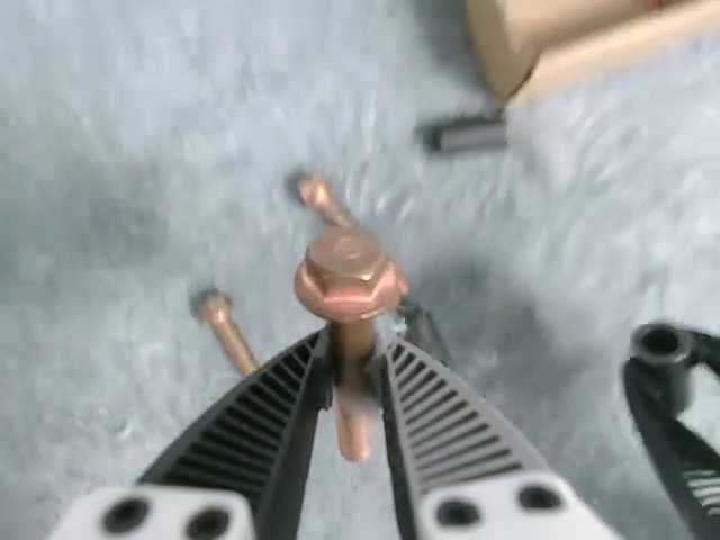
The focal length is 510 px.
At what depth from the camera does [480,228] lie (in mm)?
253

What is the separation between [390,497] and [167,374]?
0.128m

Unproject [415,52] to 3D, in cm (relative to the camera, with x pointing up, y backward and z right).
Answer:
(10.6, -24.9, 2.8)

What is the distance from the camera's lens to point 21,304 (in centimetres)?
25.3

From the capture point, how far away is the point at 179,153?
0.822 ft

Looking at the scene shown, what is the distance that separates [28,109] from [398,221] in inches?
7.50

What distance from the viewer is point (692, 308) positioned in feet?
0.835

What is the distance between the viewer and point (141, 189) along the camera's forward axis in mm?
251

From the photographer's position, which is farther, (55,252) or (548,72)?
(55,252)

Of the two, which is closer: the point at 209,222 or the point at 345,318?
the point at 345,318

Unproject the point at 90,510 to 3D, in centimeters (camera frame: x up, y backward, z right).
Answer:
(-3.5, -7.4, -3.9)

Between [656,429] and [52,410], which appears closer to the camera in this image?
[656,429]

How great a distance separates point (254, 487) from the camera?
0.085 m

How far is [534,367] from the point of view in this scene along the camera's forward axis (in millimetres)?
255

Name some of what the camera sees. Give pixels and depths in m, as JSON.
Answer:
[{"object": "bolt", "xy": [349, 276], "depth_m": 0.096}]

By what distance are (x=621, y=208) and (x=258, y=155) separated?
182 millimetres

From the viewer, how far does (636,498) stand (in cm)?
25.6

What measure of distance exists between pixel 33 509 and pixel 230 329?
0.453 ft
